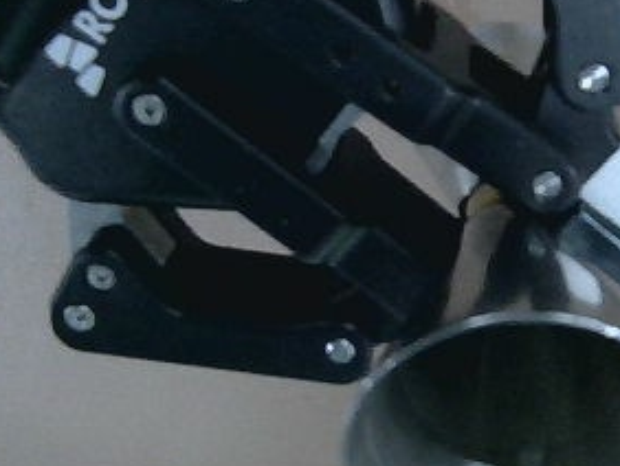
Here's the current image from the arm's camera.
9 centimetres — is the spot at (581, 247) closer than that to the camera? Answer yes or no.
No
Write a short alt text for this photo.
A black robotic gripper beside a shiny metal cup over a plain, pale surface.
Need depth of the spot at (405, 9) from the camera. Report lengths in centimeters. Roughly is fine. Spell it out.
Sixteen centimetres
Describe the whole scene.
A black mechanical gripper with jointed linkages and silver screws reaches in from the top of the view, with part of a white logo showing on its body. At the lower right, its fingers meet the rim of a shiny, round metal container that is open at the top. The background is a plain, pale beige-grey surface.
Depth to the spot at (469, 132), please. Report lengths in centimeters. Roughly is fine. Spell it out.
Seventeen centimetres
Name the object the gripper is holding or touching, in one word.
Cup
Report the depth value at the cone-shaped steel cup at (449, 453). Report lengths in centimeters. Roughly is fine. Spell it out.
Sixteen centimetres
